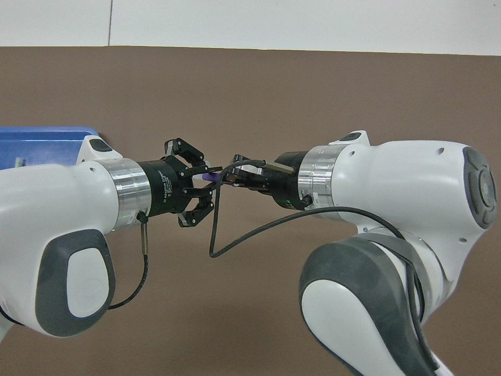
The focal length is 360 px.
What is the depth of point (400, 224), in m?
0.341
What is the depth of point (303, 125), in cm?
91.0
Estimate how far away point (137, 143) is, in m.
0.896
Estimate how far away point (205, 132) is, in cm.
89.9
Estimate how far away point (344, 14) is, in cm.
95.5
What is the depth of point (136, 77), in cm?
92.6
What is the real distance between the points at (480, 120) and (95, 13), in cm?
104.1
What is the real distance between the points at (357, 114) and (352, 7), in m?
0.299
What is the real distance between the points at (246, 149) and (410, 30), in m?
0.543
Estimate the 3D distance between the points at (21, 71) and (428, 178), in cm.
102.2
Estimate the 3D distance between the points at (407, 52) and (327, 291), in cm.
84.9
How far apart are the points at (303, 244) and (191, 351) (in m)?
0.359
